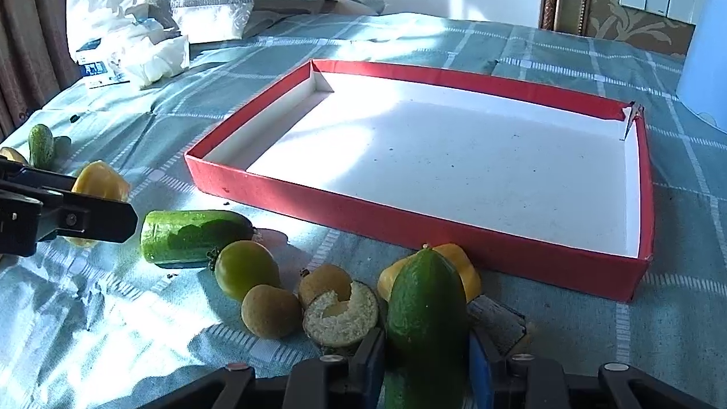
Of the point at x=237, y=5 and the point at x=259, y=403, the point at x=237, y=5 is lower.
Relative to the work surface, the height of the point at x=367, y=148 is 0.0 centimeters.
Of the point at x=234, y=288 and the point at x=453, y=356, the point at x=453, y=356 is higher.
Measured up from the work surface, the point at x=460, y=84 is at 2.5 centimeters.
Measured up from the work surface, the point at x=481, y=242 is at 2.4 centimeters.
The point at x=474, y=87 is 2.4 centimeters above the work surface.
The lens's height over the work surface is 18.4 centimeters.
